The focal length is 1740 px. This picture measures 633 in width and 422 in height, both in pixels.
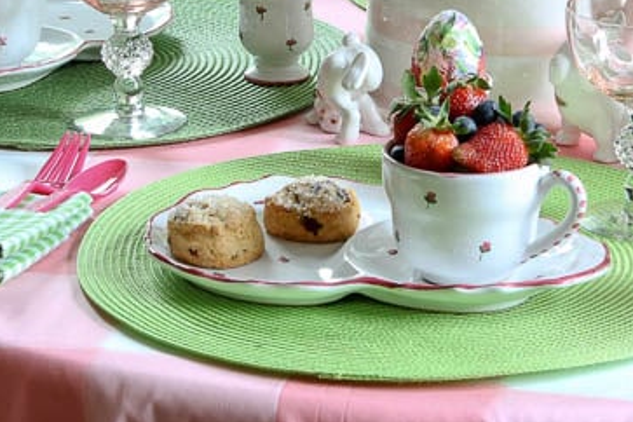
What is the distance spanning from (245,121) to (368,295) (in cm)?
44

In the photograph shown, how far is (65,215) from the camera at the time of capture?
1398mm

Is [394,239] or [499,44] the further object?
[499,44]

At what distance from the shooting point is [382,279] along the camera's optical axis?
4.11 ft

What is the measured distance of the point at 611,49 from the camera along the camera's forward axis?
1.33m

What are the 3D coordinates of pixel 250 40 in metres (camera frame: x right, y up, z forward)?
(-0.07, 0.17, 1.78)

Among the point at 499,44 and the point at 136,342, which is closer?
the point at 136,342

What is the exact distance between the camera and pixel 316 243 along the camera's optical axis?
134 centimetres

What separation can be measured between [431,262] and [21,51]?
69cm

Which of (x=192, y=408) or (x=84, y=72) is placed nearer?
(x=192, y=408)

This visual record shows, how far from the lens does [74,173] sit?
151 centimetres

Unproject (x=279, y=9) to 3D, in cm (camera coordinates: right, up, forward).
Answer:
(-4, 20, 176)

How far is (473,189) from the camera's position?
120 centimetres

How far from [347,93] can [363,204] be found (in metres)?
0.19

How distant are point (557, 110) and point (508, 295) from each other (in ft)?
1.44

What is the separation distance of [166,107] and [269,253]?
424mm

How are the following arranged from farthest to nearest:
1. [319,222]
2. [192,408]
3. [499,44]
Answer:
[499,44] → [319,222] → [192,408]

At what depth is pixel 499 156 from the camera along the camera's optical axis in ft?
3.97

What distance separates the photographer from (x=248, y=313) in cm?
125

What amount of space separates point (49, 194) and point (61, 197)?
20 mm

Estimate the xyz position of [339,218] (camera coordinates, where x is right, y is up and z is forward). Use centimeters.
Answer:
(2, -1, 133)

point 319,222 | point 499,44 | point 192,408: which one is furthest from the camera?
point 499,44

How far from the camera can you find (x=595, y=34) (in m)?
1.33
